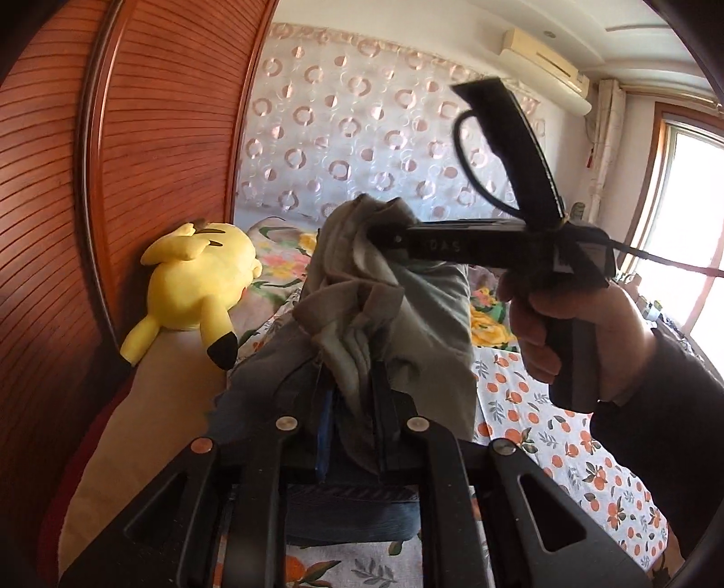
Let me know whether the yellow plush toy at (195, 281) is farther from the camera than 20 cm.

yes

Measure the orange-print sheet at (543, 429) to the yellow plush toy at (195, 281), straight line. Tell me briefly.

It's about 65.7 cm.

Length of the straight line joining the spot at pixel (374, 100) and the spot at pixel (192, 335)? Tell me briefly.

Best guess: 180.8 cm.

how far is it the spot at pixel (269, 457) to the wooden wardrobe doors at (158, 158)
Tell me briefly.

About 74.2 cm apart.

